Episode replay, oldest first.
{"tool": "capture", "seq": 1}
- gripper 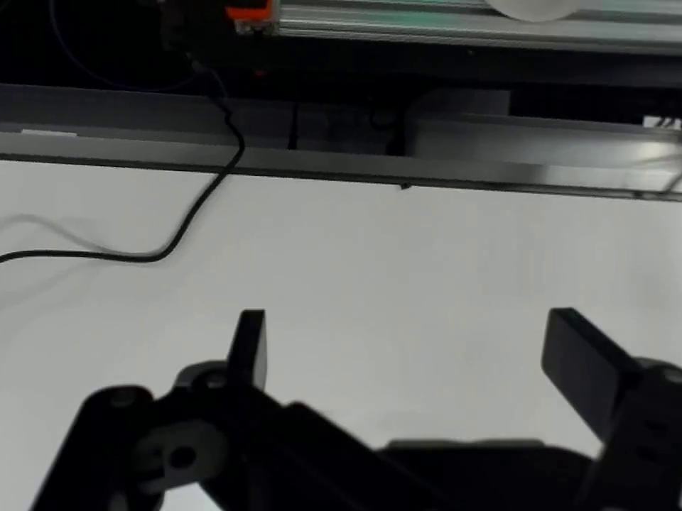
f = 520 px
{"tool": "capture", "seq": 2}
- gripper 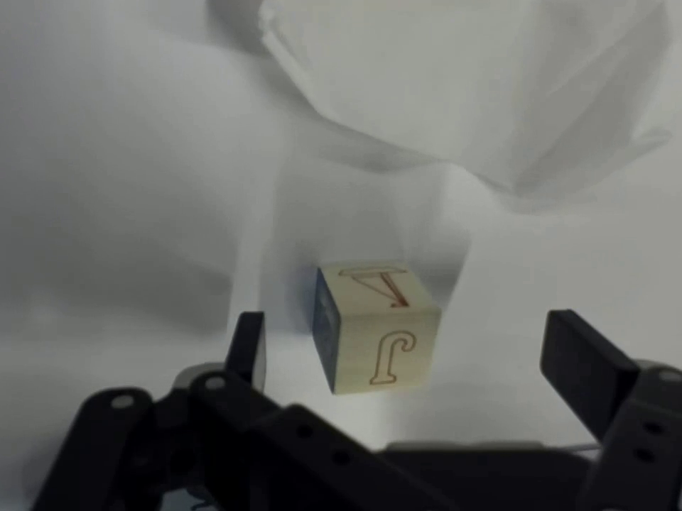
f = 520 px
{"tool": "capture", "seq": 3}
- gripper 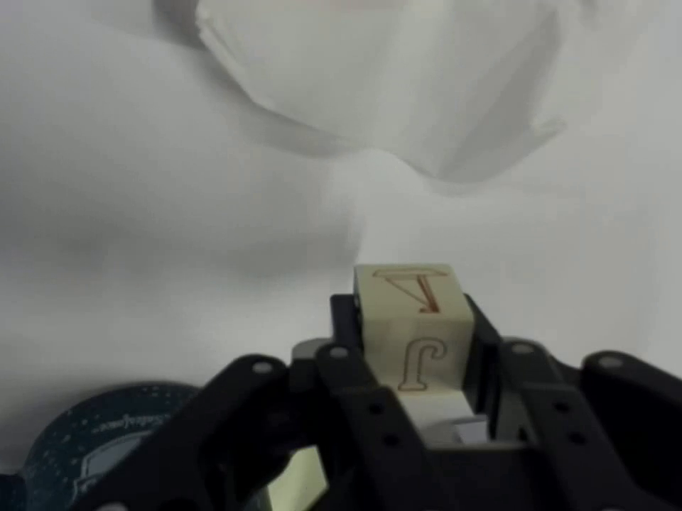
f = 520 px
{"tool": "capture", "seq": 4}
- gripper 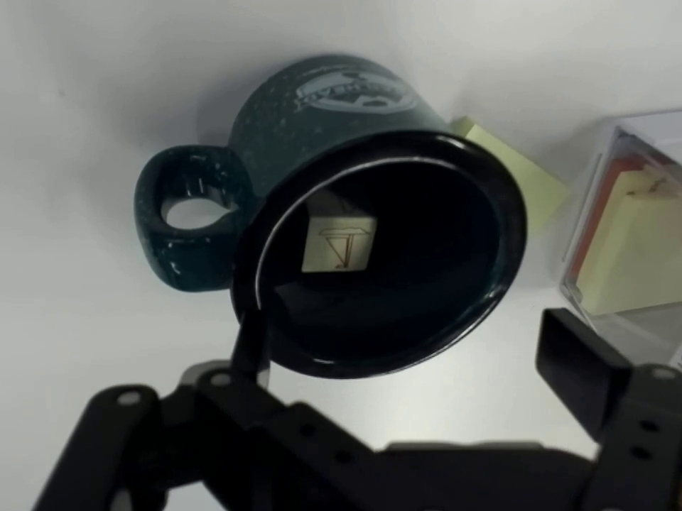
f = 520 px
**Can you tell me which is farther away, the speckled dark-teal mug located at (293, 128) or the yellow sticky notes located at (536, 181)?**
yellow sticky notes

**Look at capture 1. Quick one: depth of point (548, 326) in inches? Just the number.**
6.3

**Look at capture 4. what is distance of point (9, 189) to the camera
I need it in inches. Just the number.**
8.7

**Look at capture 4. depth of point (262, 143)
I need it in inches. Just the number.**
7.2

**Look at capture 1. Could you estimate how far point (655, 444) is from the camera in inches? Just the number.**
3.5

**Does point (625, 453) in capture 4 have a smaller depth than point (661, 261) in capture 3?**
yes

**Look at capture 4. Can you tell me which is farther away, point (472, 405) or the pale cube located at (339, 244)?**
point (472, 405)

